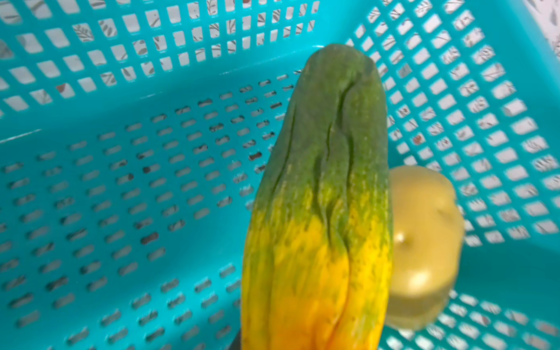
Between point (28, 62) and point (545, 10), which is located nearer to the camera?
point (28, 62)

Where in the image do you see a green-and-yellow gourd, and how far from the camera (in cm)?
(313,193), 7.4 cm

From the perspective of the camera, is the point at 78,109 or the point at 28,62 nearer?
the point at 28,62

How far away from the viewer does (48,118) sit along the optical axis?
15.9 cm

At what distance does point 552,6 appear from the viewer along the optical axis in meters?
0.335

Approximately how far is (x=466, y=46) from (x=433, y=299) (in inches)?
5.27

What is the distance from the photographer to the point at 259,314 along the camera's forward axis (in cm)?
6.8

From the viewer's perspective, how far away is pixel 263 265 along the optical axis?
0.071 metres

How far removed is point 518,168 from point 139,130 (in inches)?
8.76

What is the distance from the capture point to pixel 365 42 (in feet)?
0.645

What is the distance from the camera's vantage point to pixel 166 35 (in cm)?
15.6

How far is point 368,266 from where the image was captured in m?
0.067

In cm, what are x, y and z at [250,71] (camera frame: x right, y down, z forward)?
(-2.0, -6.9, 20.1)

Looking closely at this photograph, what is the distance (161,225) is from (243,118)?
8.3 centimetres

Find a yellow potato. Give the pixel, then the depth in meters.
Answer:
(423,244), 0.140 meters

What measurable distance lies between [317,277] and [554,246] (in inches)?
6.27

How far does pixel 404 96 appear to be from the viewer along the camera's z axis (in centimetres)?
18.4

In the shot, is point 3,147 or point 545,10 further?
point 545,10

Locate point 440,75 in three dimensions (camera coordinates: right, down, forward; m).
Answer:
(0.099, -0.058, 0.162)
